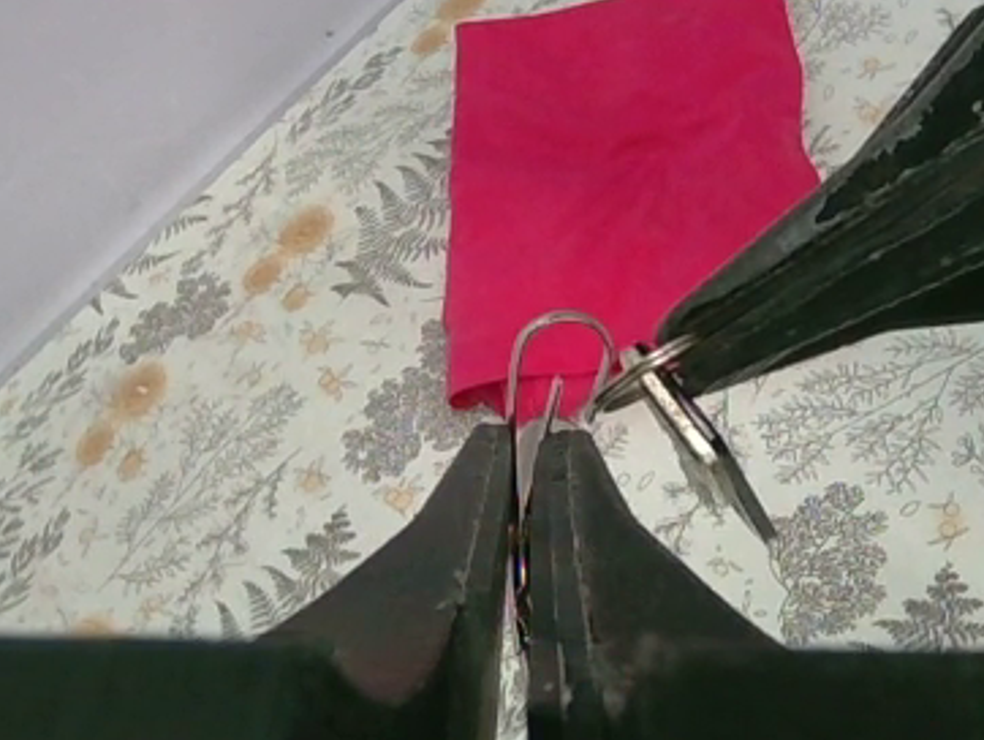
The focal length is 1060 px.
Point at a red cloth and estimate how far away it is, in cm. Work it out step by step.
Pixel: (631, 123)
Edge pixels: (451, 223), (802, 147)
Size in the image = sqrt((802 - 451)^2 + (223 - 147)^2) = 359 px
Real size: about 20.4 cm
Depth = focal length * real size / size in the image = 1060 * 20.4 / 359 = 60.2 cm
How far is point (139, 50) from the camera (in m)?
0.716
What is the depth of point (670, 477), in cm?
49.9
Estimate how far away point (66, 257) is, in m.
0.742
